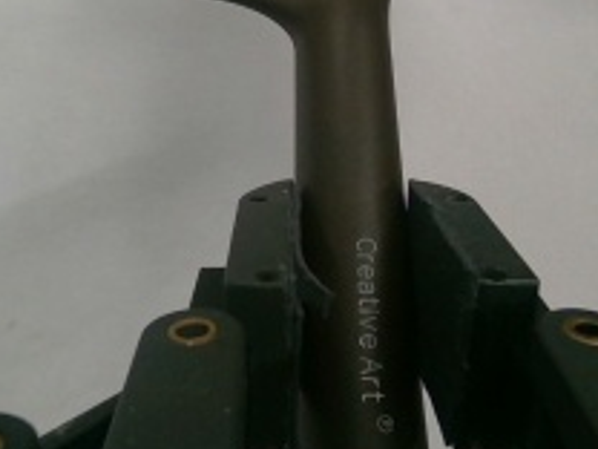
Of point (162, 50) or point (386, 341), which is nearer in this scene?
point (386, 341)

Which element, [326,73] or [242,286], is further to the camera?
[326,73]

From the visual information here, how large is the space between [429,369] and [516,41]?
24.0 centimetres

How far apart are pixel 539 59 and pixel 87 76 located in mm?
205

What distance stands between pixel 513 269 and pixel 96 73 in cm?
14.7

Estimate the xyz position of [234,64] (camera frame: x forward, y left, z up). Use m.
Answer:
(0.209, 0.022, 0.053)

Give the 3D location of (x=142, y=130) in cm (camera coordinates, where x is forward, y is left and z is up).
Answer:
(18.2, 4.6, 2.7)

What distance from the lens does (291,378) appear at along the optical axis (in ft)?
0.25

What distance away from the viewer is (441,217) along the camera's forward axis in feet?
0.28

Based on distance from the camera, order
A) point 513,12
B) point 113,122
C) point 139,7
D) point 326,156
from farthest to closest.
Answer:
1. point 513,12
2. point 139,7
3. point 113,122
4. point 326,156

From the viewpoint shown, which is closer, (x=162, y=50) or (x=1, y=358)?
(x=1, y=358)

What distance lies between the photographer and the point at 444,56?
0.26 meters

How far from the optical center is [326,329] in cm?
8.7

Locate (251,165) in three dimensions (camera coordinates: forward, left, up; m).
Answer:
(0.193, 0.015, 0.018)

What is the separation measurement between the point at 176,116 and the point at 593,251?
16.7 centimetres

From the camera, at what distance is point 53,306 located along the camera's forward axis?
14.9 centimetres

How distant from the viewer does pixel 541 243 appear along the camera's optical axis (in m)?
0.23

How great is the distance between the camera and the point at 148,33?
199 mm

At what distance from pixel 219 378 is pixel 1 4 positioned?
0.534 feet

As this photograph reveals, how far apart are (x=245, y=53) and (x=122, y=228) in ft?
0.27

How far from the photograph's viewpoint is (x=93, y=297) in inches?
6.09

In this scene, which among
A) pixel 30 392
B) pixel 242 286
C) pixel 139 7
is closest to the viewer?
pixel 242 286

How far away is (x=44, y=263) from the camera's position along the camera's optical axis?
153 millimetres
